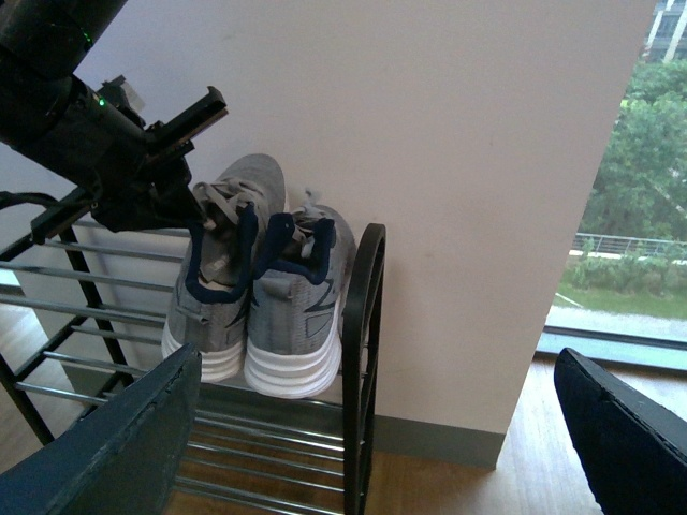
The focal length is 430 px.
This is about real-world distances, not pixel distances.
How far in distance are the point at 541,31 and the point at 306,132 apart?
10.72 inches

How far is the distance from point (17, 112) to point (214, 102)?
0.115m

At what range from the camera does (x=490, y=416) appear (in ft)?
2.387

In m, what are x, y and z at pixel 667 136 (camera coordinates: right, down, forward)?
(0.629, -0.245, 0.823)

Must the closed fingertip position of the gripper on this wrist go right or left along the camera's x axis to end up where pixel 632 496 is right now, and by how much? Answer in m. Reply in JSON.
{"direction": "right", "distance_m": 0.044}

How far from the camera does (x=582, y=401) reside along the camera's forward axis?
88 mm

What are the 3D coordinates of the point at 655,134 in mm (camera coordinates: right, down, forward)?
(607, -250, 824)

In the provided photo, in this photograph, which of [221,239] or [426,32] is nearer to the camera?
[221,239]

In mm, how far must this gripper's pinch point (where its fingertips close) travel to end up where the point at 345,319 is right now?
242

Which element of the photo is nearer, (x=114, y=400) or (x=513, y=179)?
(x=114, y=400)

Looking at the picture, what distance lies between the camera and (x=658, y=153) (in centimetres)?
84.5

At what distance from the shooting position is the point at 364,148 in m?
0.519

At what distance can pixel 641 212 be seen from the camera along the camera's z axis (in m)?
0.925

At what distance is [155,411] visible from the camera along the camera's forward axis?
0.078 meters

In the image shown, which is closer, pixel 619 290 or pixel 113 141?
pixel 113 141

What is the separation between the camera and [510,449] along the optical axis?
0.942 meters

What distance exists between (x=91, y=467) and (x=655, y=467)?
0.090m

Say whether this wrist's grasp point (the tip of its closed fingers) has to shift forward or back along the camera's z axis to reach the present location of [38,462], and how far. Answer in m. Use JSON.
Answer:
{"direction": "back", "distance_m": 0.037}

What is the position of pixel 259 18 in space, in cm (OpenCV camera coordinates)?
(-9.3, -26.7, 46.4)

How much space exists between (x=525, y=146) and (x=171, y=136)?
382 mm

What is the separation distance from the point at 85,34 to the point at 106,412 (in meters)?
0.243

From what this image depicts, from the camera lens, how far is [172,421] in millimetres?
85

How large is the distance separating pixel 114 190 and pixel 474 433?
738 mm

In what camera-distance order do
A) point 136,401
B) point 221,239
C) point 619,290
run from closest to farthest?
1. point 136,401
2. point 221,239
3. point 619,290

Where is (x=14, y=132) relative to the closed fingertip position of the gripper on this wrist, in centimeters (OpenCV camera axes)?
(-19.5, -9.7, 14.0)

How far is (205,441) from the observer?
3.089 ft

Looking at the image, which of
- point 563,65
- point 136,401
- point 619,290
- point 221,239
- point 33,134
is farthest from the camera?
point 619,290
